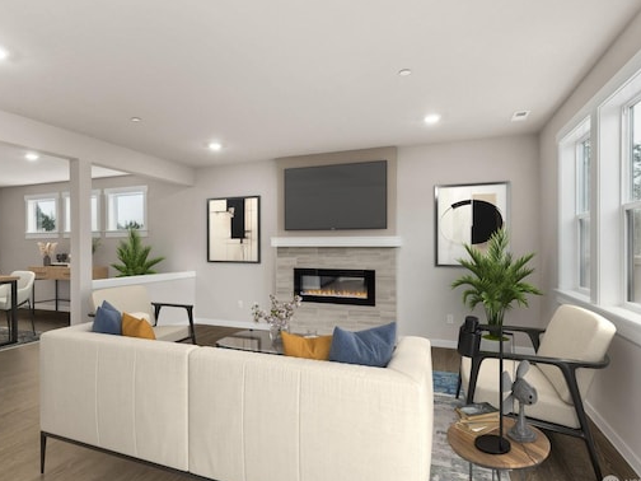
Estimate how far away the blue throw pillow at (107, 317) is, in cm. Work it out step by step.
Edges: (105, 300), (105, 334)
True size ≈ 19.9 cm
Apparent size = 334 - 300 = 34 px
Focal length ≈ 400 px
Depth = focal length · true size / apparent size = 400 · 19.9 / 34 = 234.1 cm
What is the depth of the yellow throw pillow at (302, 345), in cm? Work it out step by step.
Edges: (281, 342), (330, 347)
True size ≈ 23.4 cm
Apparent size = √((330 - 281)² + (347 - 342)²) = 49 px
Depth = focal length · true size / apparent size = 400 · 23.4 / 49 = 191.0 cm
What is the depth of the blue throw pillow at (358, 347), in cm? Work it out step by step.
Edges: (330, 344), (395, 344)
True size ≈ 29.3 cm
Apparent size = 395 - 330 = 65 px
Depth = focal length · true size / apparent size = 400 · 29.3 / 65 = 180.3 cm
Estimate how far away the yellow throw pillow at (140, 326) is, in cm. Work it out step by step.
Edges: (121, 324), (153, 328)
True size ≈ 19.0 cm
Apparent size = √((153 - 121)² + (328 - 324)²) = 32 px
Depth = focal length · true size / apparent size = 400 · 19.0 / 32 = 237.5 cm
